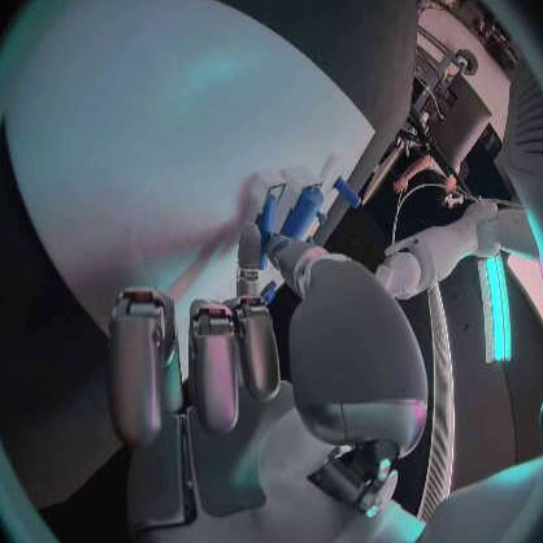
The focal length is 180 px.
whether the point located at [138, 142] is farther from the viewer than point [231, 153]
Reply YES or NO. -> NO
From where the camera is, is point [302, 198] the more distant one compared to point [368, 111]? Reply YES or NO. -> NO
Kindly provide the distance between the point located at [138, 142] and point [199, 150]. In inches, please. Use a full sentence. -> As the crow flies, the point located at [138, 142] to point [199, 150] is 1.1 inches.
Please determine how far apart point [122, 268] and point [172, 124] are. In inches, please. Tell me briefly. -> As the crow flies, point [122, 268] to point [172, 124] is 2.2 inches.
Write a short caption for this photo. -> Robot hand reaching toward blue parts
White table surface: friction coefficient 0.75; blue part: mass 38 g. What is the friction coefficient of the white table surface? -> 0.75
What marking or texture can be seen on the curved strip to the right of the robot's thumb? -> The pale curved strip has fine ridges or lines running across it.
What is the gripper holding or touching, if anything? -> A blue object, at its fingertips
